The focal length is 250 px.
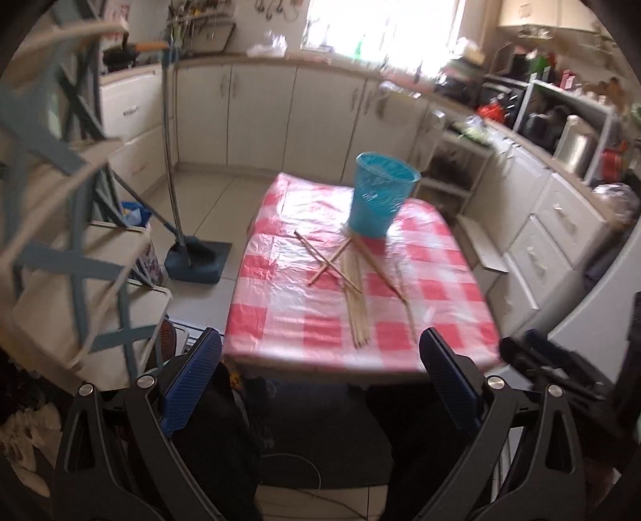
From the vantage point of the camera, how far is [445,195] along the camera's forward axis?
1260 mm

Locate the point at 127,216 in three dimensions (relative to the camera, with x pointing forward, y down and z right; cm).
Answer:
(54.4, -12.7, -55.4)

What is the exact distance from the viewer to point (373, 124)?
3.903ft

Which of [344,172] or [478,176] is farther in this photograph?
[344,172]

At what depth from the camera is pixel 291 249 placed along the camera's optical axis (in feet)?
1.521

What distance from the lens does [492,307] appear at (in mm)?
919

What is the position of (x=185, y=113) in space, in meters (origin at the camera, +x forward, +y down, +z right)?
(1.141, -0.891, -0.813)

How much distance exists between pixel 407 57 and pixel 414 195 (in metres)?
1.154

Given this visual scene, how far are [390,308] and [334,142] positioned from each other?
1.159 meters

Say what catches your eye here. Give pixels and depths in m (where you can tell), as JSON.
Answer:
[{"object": "blown-out kitchen window", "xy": [384, 31]}, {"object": "blue basket", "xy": [381, 192], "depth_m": 0.452}]

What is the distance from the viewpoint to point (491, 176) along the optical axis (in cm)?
101.2

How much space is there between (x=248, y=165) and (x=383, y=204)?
1.203 metres

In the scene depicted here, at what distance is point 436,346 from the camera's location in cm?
9.2

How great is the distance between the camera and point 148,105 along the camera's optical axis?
2.829 feet

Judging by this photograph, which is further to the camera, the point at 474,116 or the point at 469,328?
the point at 474,116

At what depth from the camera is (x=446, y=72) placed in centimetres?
108.1

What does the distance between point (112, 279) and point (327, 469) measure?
665 millimetres

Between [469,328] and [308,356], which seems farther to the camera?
[469,328]
